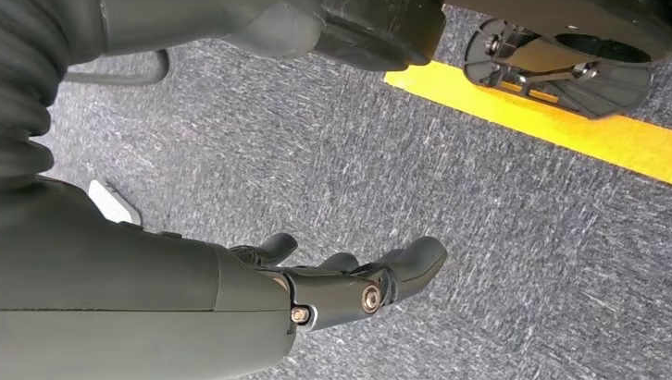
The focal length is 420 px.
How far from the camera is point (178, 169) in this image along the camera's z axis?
2.083 ft

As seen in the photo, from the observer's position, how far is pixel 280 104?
526 mm

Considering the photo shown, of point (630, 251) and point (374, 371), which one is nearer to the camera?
point (630, 251)

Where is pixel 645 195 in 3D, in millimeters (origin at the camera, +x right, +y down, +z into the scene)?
(260, 5, 345)

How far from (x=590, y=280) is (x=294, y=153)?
34.2cm

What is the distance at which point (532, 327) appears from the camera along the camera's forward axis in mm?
392

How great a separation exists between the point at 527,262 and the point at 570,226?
0.167 feet

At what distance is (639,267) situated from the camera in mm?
351

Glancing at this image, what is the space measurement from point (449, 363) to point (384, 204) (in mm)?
182

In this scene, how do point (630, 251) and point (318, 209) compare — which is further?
point (318, 209)

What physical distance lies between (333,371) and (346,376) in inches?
0.73

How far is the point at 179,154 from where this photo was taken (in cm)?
63.1

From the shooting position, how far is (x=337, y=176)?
49.1cm

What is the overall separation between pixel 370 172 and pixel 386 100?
3.20 inches

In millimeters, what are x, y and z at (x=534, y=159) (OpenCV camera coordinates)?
(183, -28, 382)

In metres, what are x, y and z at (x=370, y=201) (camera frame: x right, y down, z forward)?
(0.039, 0.013, 0.469)

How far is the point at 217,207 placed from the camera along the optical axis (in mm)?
593

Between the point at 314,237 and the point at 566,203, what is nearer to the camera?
the point at 566,203

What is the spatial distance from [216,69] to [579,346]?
1.783 feet

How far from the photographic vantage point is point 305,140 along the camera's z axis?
510mm

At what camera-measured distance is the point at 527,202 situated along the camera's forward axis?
38.8cm
